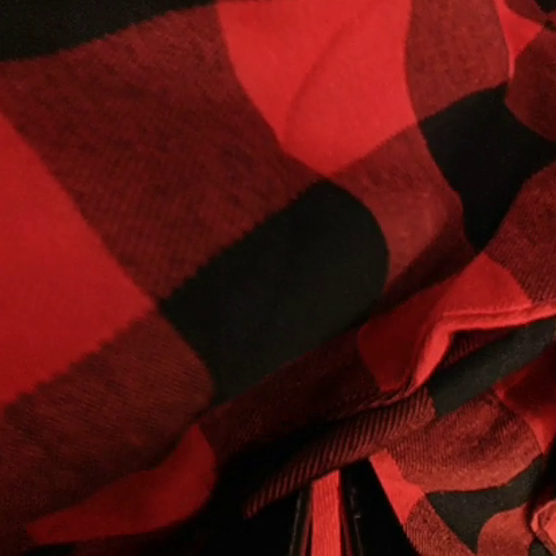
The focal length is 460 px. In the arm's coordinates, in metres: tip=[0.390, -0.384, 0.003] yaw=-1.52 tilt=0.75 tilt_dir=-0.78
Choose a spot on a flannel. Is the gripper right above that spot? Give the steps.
Flannel: at (281, 199)
Going straight down, the gripper lands at: (325, 459)
Offset right in the image ≈ -0.011 m
Offset up in the image ≈ 0.058 m
Image right, in the arm's axes = (cos(yaw), sin(yaw)) = (cos(-1.52), sin(-1.52)) = (0.051, -0.999)
Image up, in the arm's axes = (-sin(yaw), cos(yaw)) = (0.999, 0.051)
Move = offset right · image right + offset up · image up = -0.011 · (0.051, -0.999) + 0.058 · (0.999, 0.051) = (0.057, 0.014) m
Target = tip + move = (0.390, -0.384) + (0.057, 0.014) = (0.447, -0.370) m
Length of the move = √(0.057² + 0.014²) = 0.059 m
Lined up (within 0.02 m)? 0.059 ≥ 0.02, so no
